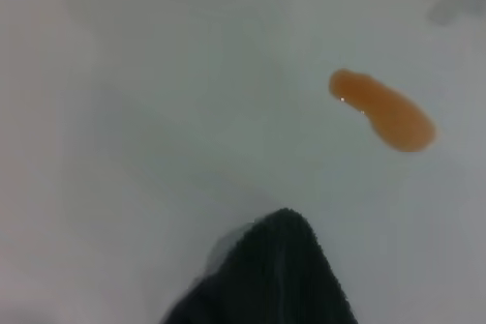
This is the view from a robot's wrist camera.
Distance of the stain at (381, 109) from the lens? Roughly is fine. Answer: Somewhere near 31 centimeters.
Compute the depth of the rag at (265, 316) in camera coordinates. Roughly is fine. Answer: Somewhere near 22 centimeters.
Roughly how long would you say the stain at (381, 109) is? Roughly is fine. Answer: Best guess, 6 centimeters.
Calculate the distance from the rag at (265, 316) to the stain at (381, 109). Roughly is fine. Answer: ~13 centimeters
